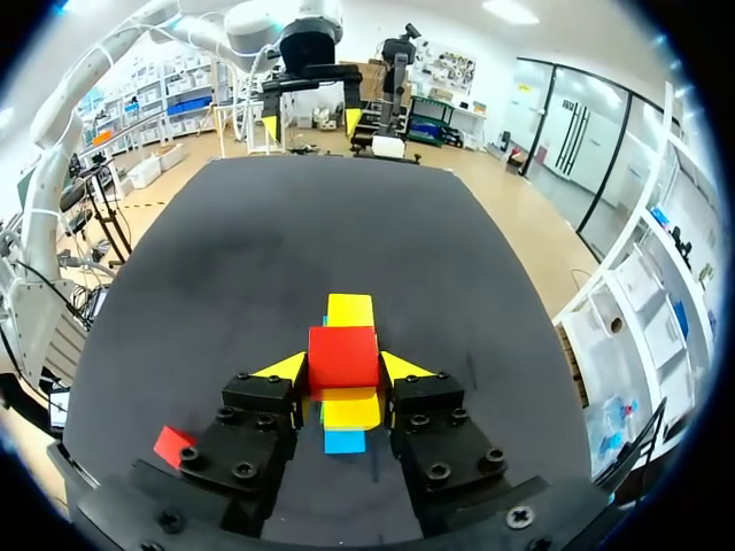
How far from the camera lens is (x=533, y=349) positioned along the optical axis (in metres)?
0.24

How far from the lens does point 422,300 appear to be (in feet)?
0.94

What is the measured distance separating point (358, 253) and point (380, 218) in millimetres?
96

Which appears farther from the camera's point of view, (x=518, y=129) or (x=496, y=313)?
(x=518, y=129)

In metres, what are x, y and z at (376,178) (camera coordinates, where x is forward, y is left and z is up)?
(0.505, -0.053, 0.194)

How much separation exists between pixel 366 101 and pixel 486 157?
7.525ft

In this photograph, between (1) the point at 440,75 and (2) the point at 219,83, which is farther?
(1) the point at 440,75

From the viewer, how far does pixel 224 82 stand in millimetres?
2700

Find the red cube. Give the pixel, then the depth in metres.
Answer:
(342, 357), 0.097 metres

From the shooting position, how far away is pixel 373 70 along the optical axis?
2774mm

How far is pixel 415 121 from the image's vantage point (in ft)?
10.80

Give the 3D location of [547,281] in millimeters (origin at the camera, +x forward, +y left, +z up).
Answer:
(1478, -1561, -118)

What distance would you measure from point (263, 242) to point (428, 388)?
0.31m

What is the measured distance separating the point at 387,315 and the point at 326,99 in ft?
13.53

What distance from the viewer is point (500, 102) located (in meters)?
3.24

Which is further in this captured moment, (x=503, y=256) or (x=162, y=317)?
(x=503, y=256)

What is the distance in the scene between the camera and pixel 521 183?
2976 millimetres

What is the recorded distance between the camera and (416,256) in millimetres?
341
